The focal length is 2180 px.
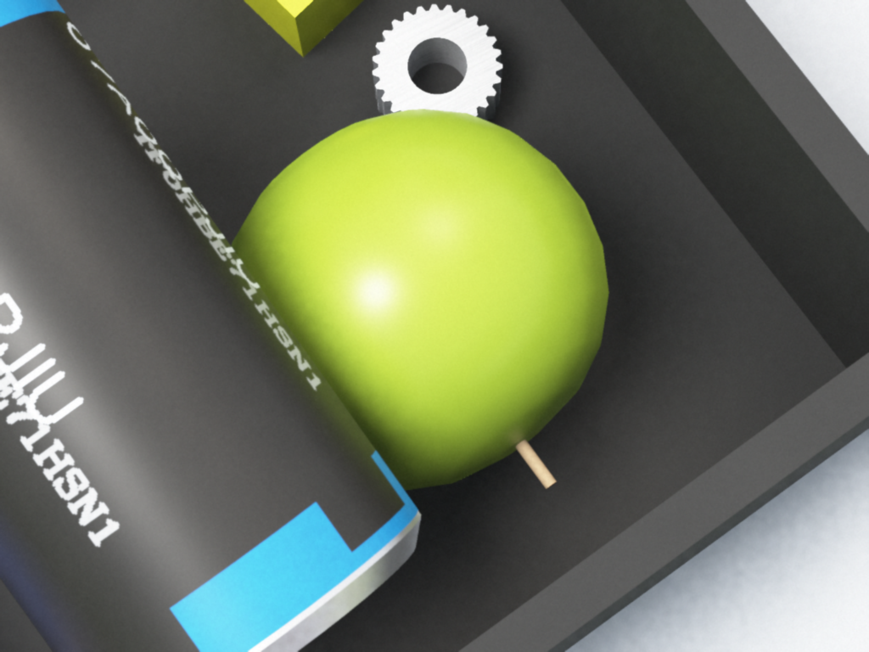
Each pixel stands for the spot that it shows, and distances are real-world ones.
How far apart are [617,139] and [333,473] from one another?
5.61 inches

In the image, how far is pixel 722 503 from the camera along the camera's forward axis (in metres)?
0.387

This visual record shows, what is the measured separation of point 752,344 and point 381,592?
9.5 centimetres

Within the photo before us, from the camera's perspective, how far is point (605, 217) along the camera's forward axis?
1.552 ft

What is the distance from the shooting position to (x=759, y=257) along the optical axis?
1.544 ft

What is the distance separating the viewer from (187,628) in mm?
352

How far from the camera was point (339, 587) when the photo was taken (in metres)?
0.356

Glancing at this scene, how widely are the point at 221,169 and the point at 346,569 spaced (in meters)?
0.144

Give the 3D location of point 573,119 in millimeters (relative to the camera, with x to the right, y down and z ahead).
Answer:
(30, -45, 478)

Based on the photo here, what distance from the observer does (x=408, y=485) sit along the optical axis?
1.378 feet

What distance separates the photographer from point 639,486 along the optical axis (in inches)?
18.13

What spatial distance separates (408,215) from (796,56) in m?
0.129

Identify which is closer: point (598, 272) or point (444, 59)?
point (598, 272)

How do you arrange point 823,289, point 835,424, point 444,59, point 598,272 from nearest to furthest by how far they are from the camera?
point 835,424, point 598,272, point 823,289, point 444,59

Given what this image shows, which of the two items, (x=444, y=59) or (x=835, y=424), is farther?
(x=444, y=59)

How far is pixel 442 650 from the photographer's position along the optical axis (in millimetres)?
454

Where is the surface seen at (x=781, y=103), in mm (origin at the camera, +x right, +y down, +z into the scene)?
(64, -41, 403)

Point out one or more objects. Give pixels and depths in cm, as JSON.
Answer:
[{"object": "gear", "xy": [438, 46], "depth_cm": 47.0}]
